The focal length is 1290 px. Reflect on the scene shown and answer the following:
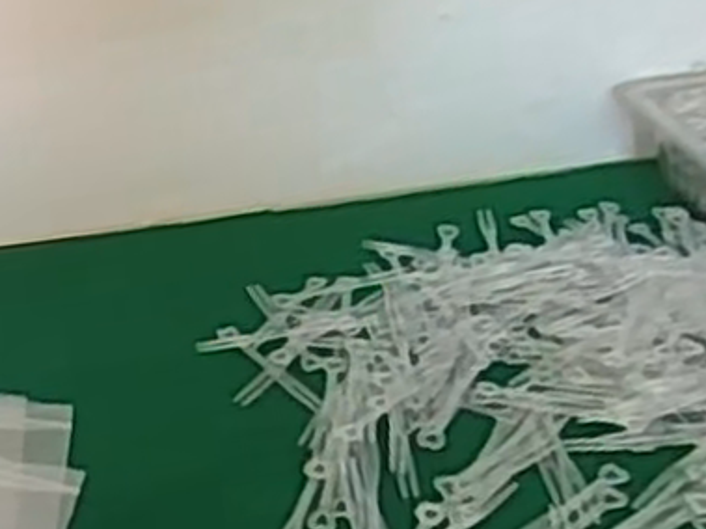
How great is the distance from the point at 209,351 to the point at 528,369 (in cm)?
16.0

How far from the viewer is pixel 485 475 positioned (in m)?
0.626

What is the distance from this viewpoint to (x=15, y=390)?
2.130 ft

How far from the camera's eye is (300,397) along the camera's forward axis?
2.183ft

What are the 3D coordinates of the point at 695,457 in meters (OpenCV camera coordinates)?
(0.149, 0.085, 0.645)

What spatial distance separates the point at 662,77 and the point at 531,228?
0.476ft

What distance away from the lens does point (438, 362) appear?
2.273ft

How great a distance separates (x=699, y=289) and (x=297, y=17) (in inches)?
10.60

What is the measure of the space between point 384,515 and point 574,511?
0.082m

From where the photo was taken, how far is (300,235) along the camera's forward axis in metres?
0.808

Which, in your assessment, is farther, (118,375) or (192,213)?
(192,213)

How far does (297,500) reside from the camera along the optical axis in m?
0.606

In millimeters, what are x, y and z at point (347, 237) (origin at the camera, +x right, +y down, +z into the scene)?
(-5, -17, 801)

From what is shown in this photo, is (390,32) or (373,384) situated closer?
(373,384)

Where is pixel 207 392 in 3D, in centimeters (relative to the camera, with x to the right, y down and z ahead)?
(-7.4, 6.5, 66.6)

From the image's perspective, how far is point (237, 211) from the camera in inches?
32.42

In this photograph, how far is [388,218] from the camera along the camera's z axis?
0.824 meters

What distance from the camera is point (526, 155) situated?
33.89 inches

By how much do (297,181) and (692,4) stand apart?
0.276 m

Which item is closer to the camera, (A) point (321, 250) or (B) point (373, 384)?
(B) point (373, 384)
